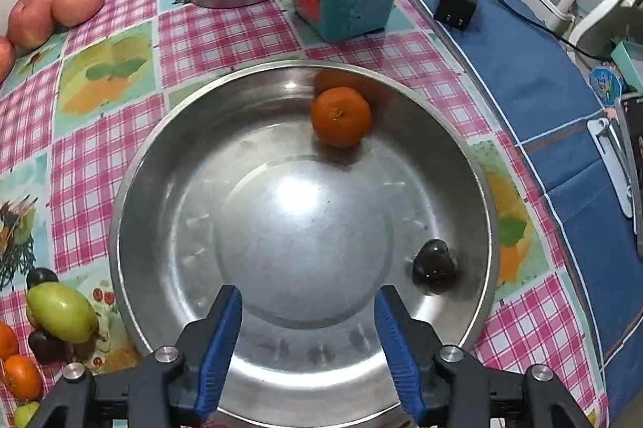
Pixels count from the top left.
Q1. Suppose you tipped the photo onto its side so its top edge faced right. Which of the orange at [340, 116] or the dark plum at [435, 266] would sit nearer the right edge?
A1. the orange

Q2. If you faced the camera, which of your ears, right or left, would be nearer to the dark plum at [435, 266]?
A2. left

Q3. Turn the image a quarter turn anticlockwise: which of the dark plum at [435, 266] or the orange at [340, 116] is then nearer the right-hand edge?
A3. the dark plum

